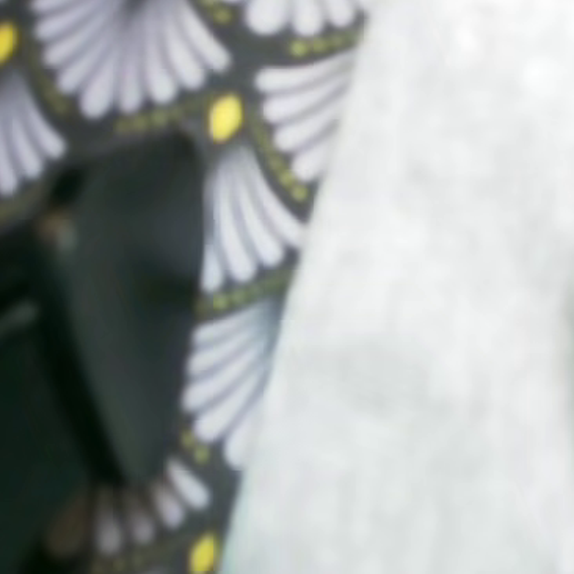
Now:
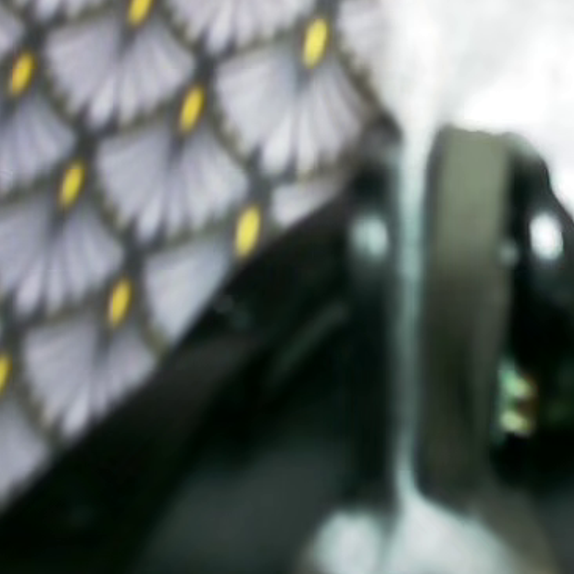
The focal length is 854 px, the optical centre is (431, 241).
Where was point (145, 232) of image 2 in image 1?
[97, 112]
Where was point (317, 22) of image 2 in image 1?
out of view
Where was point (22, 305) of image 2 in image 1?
out of view
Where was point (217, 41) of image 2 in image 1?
out of view
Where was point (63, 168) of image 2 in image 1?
out of view
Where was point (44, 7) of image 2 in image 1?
out of view
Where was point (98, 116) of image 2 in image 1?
out of view
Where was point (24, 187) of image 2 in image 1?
out of view
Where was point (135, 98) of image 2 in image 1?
out of view
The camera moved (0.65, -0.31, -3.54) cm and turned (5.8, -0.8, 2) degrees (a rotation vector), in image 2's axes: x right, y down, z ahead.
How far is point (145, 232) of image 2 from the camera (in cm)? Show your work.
Match in image 1: (97, 112)
Lens distortion: small
Corrected for the turn = (97, 112) rotated by (-5.8, 0.8, -2) degrees = (111, 211)
Parallax in x = 111 - 145 = -34 px
Pixels from centre = 111 - 431 = -320 px
Depth = (focal length * move right - pixels from centre * move ahead) / parallax = (854 * 0.65 - (-320) * (-3.54)) / (-34) = (555.1 - 1132.8) / (-34) = -577.7 / (-34) = 17.0 cm
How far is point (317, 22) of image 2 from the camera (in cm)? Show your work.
Match in image 1: out of view, so can't triangulate
Depth: about 17.2 cm
